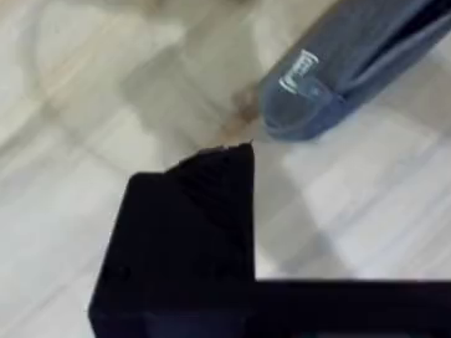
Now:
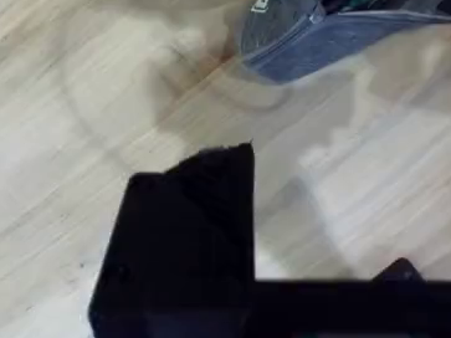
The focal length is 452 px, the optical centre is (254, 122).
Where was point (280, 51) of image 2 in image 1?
[310, 120]
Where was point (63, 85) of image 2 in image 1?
[92, 159]
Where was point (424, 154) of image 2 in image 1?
[448, 194]
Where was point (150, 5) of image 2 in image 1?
[174, 74]
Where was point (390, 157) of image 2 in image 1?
[416, 200]
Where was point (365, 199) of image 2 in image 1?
[394, 242]
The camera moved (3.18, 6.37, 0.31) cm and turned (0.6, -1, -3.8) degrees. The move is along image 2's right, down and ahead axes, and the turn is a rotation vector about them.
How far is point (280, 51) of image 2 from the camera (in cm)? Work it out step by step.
Match in image 1: (310, 120)
Lens distortion: small
Corrected for the turn = (310, 120) rotated by (-0.6, 1, 3.8) degrees = (318, 129)
Parallax in y = 129 - 51 = 78 px
Pixels from centre = 129 - 122 = 7 px
Depth = (focal length · move down - pixels from centre · move ahead) / parallax = (452 · 6.37 - 7 · 0.31) / 78 = (2879.24 - 2.17) / 78 = 2877.07 / 78 = 36.9 cm
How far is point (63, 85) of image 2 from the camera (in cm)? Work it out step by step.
Match in image 1: (92, 159)
Lens distortion: small
Corrected for the turn = (92, 159) rotated by (-0.6, 1, 3.8) degrees = (98, 153)
Parallax in y = 153 - 85 = 68 px
Pixels from centre = 153 - 122 = 31 px
Depth = (focal length · move down - pixels from centre · move ahead) / parallax = (452 · 6.37 - 31 · 0.31) / 68 = (2879.24 - 9.61) / 68 = 2869.63 / 68 = 42.2 cm
